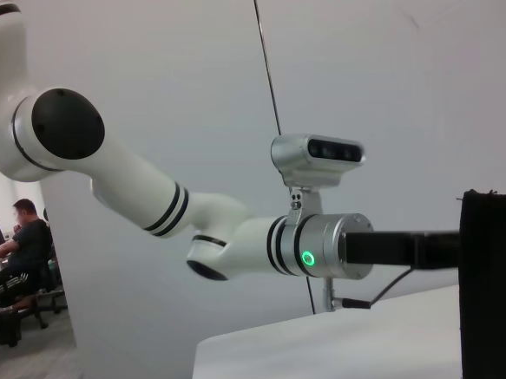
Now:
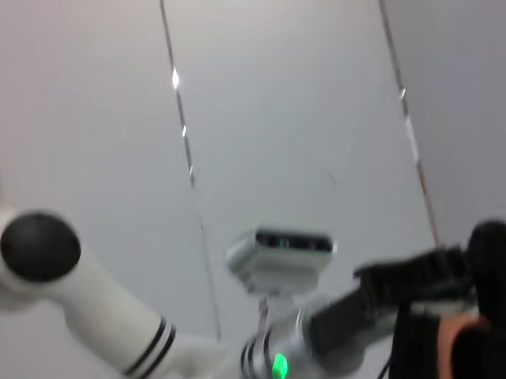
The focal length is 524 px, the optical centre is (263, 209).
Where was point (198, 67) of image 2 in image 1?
out of view
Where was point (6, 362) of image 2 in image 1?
[92, 214]
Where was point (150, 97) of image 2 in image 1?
out of view
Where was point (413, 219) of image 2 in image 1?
[504, 69]
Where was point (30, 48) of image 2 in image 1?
out of view
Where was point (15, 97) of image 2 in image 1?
out of view
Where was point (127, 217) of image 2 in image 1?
[194, 73]
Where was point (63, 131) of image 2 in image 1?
out of view
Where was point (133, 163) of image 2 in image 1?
[197, 14]
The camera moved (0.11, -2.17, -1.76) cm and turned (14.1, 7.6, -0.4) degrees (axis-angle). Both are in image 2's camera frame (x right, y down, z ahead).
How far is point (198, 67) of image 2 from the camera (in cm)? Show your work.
Same point in image 1: out of view, so can't triangulate
Depth by eye ≈ 90.4 cm
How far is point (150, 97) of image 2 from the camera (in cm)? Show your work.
Same point in image 1: out of view, so can't triangulate
Depth by eye ≈ 88.1 cm
